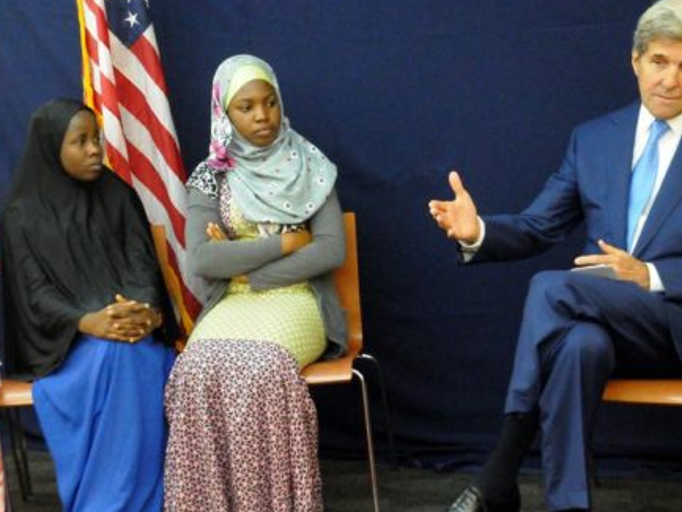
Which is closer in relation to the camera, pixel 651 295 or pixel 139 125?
pixel 651 295

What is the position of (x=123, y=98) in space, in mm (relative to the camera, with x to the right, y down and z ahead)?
(-744, -539, 4568)

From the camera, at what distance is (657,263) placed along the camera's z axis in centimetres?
354

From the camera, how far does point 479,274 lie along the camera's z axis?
4.60m

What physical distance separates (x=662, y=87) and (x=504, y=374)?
1.34m

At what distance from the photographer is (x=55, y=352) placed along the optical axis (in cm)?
395

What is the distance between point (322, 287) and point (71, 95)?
4.39 feet

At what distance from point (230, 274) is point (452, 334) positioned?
0.95m

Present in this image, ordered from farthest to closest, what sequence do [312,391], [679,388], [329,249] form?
[312,391], [329,249], [679,388]

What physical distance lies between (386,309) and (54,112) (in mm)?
1366

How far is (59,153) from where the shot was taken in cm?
413

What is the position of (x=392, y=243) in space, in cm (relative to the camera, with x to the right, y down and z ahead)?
(18, -4, 468)

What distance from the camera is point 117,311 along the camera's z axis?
3.92 meters

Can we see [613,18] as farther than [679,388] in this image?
Yes

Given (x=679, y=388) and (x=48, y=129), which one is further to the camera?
(x=48, y=129)

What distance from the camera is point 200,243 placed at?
413cm

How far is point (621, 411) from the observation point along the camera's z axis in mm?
4481

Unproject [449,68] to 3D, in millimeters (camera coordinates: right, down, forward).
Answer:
(364, -628, 4505)

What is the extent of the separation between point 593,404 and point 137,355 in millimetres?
1330

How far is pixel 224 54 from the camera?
15.5 feet

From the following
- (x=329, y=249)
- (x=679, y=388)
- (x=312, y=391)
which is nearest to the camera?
(x=679, y=388)

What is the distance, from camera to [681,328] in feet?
11.5

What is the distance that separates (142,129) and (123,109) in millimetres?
95
